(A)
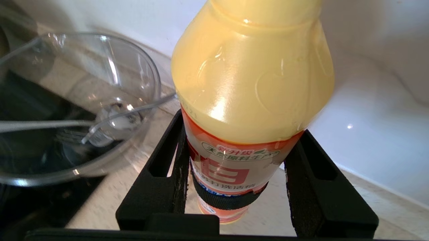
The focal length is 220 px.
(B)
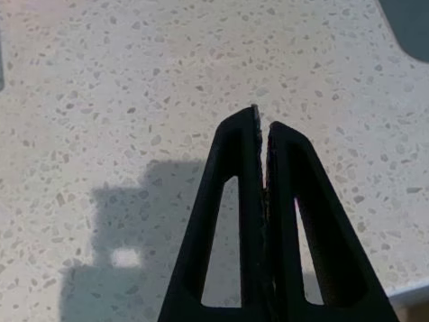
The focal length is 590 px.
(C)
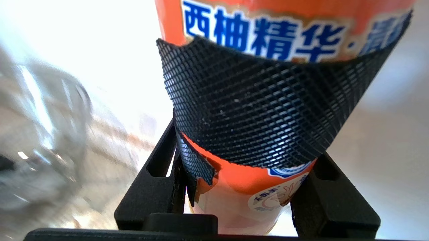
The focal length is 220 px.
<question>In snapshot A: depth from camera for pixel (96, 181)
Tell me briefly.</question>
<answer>0.260 meters from the camera.</answer>
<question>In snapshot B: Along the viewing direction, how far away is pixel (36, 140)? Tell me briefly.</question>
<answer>Looks like 0.279 meters.</answer>
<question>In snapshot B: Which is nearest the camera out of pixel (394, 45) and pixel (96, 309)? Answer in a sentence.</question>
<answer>The closer one is pixel (96, 309).</answer>
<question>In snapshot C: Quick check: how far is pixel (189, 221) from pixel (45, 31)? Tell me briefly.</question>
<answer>Looks like 0.239 meters.</answer>
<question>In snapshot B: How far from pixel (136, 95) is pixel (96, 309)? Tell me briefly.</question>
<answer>Around 0.104 meters, point to point.</answer>
